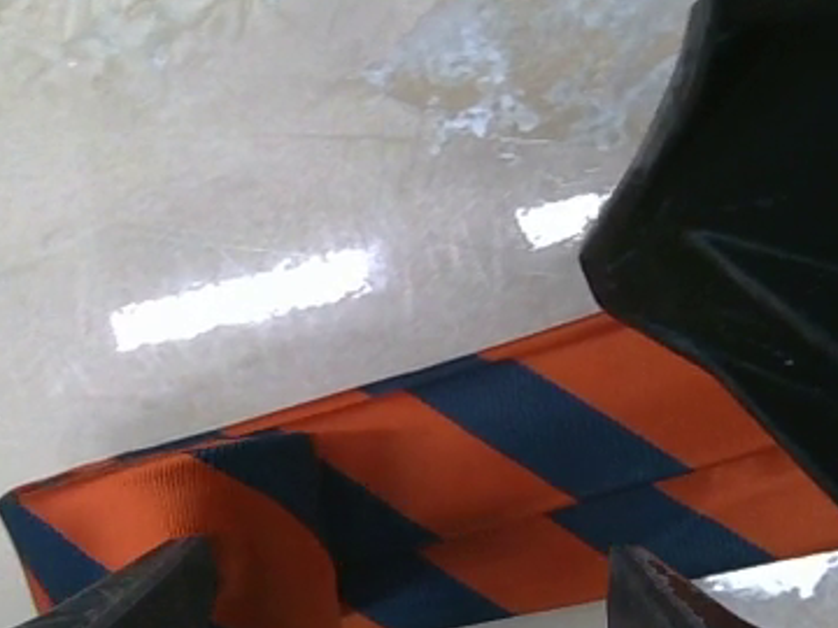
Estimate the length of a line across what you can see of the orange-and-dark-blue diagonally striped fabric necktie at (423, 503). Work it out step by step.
Actual size ≈ 5.8 cm
Edges: (384, 382), (462, 624)
Apparent size = √((462 − 384)² + (624 − 382)²) = 254 px
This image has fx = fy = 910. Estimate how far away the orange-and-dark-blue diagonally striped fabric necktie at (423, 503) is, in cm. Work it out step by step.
Depth = focal length × actual size / apparent size = 910 × 5.8 / 254 = 20.8 cm
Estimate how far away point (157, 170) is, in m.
0.213
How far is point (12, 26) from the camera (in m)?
0.214
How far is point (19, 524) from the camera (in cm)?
15.9
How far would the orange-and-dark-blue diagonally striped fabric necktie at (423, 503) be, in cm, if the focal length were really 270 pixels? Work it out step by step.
Depth = focal length × actual size / apparent size = 270 × 5.8 / 254 = 6.2 cm
